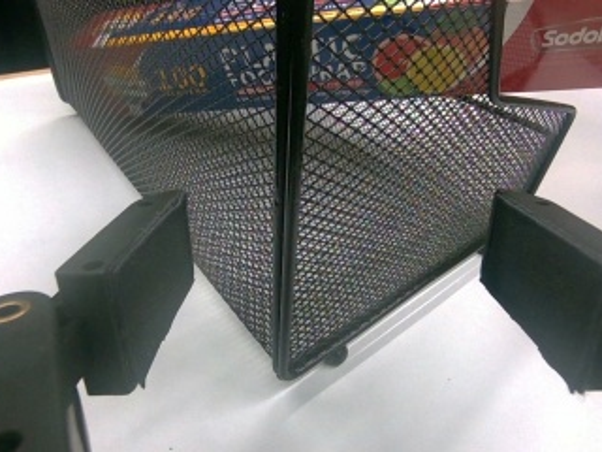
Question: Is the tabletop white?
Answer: Yes, the tabletop is white.

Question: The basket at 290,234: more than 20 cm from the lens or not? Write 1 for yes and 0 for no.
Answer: 0

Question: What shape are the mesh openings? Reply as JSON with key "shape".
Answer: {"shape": "diamond"}

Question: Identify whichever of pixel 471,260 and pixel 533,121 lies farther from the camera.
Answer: Pixel 471,260

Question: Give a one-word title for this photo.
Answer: Organizer

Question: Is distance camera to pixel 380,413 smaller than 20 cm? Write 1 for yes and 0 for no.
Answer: 1

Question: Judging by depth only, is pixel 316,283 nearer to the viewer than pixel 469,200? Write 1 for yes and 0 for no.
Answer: 1

